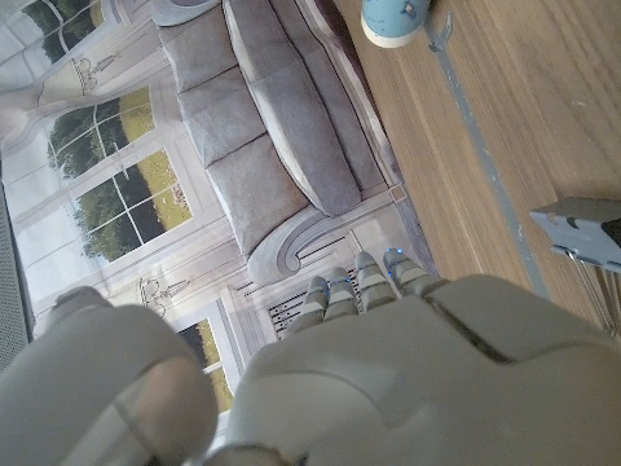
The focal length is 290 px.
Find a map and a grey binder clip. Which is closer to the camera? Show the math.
Map: at (395, 20), depth ≈ 26.6 cm
Grey binder clip: at (599, 233), depth ≈ 15.4 cm
Compare the depths: 15.4 < 26.6
Answer: grey binder clip
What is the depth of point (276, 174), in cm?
61.0
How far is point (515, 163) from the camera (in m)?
0.234
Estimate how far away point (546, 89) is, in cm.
18.3
